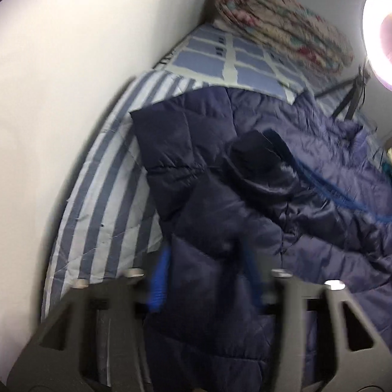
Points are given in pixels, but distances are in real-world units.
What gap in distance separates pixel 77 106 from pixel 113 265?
152 mm

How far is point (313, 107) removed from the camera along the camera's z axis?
0.855 feet

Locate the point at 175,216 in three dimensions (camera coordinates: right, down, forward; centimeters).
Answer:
(-1.6, 1.6, 14.1)

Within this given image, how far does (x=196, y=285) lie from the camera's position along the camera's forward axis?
10.5 centimetres

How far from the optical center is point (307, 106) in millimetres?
259

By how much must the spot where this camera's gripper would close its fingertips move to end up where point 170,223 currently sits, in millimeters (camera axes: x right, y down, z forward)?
(-25, -11, 8)

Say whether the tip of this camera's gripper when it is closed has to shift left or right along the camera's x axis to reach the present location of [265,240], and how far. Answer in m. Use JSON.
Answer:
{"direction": "right", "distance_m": 0.046}

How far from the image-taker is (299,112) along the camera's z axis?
0.24 metres

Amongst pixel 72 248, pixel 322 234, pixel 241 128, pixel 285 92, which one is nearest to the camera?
pixel 72 248

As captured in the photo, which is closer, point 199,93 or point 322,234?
point 322,234

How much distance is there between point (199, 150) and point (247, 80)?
29.4 cm

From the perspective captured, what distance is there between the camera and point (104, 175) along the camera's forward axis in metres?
0.16

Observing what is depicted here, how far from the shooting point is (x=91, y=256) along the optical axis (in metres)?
0.12

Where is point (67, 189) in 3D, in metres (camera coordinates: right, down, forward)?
(-0.140, -0.007, 0.167)

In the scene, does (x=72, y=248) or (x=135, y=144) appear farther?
(x=135, y=144)

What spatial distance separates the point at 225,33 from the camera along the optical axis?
0.53 meters

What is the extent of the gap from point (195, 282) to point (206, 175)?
0.08 meters

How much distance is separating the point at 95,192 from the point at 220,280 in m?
0.12

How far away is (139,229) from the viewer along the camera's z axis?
0.14 meters

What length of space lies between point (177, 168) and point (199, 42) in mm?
497

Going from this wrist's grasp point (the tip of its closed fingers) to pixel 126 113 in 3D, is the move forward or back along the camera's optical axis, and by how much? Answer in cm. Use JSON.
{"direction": "forward", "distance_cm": 5.8}

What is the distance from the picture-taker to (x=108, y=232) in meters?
0.14

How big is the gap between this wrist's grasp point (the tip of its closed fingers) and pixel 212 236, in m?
0.01

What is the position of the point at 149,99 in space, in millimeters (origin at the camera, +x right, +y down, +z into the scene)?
(-60, -121, 206)

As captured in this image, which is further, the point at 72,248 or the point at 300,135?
the point at 300,135

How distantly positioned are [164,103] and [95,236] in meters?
0.15

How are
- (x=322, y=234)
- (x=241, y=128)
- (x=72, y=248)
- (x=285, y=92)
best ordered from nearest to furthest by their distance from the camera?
1. (x=72, y=248)
2. (x=322, y=234)
3. (x=241, y=128)
4. (x=285, y=92)
